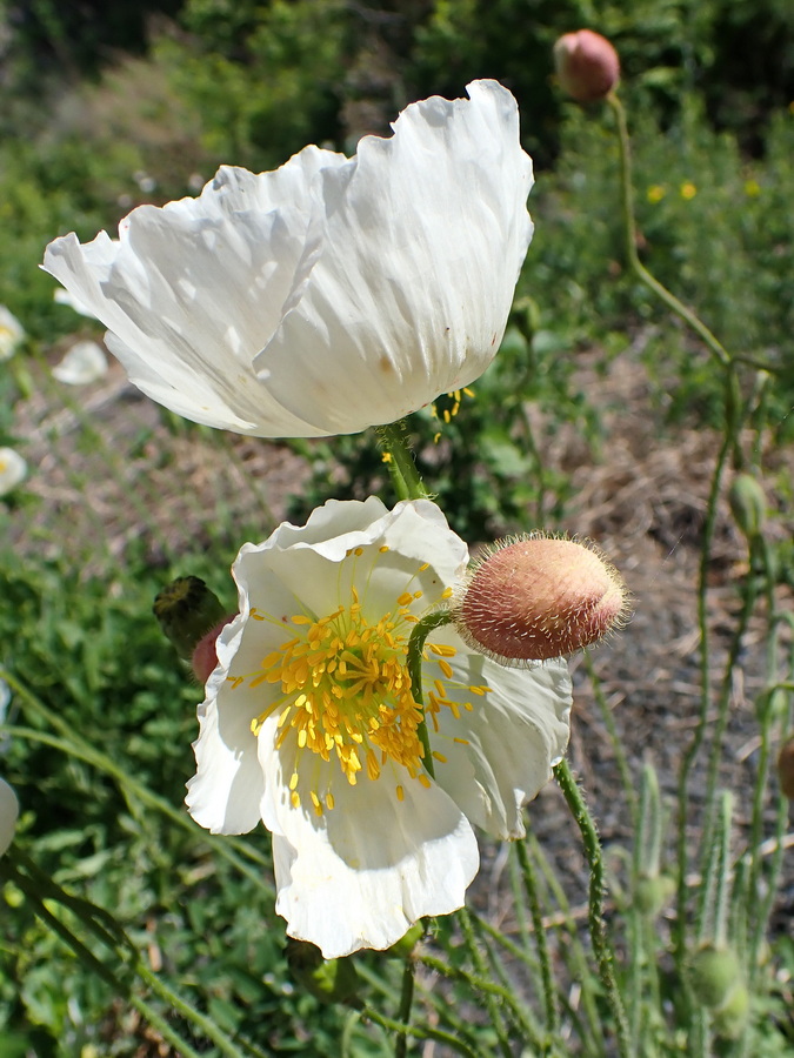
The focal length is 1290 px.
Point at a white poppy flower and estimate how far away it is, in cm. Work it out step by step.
Pixel: (322, 275)
Edges: (107, 346), (524, 208)
Size in pixels = sqrt((524 - 107)^2 + (346 - 208)^2) = 439 px
True size: about 6.2 cm
Distance = focal length * true size / size in pixels = 1290 * 6.2 / 439 = 18.2 cm
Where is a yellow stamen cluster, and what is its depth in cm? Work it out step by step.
Pixel: (351, 692)
Edges: (294, 805), (424, 563)
Size in pixels = sqrt((424 - 294)^2 + (805 - 563)^2) = 275 px
True size: about 4.3 cm
Distance = focal length * true size / size in pixels = 1290 * 4.3 / 275 = 20.2 cm
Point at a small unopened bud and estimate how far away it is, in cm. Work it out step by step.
Pixel: (540, 601)
Edges: (453, 615), (622, 584)
Size in pixels = sqrt((622 - 453)^2 + (615 - 584)^2) = 172 px
True size: about 2.3 cm
Distance = focal length * true size / size in pixels = 1290 * 2.3 / 172 = 17.2 cm
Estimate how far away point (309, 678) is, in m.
0.204
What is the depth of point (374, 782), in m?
0.202
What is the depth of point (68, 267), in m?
0.183
